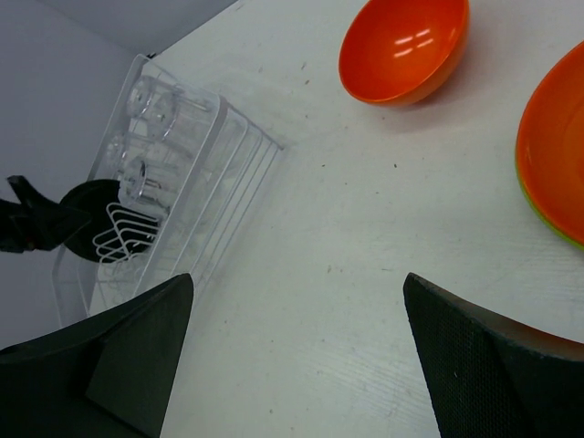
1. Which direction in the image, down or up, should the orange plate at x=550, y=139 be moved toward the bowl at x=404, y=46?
up
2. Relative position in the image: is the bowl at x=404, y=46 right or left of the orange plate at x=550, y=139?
left
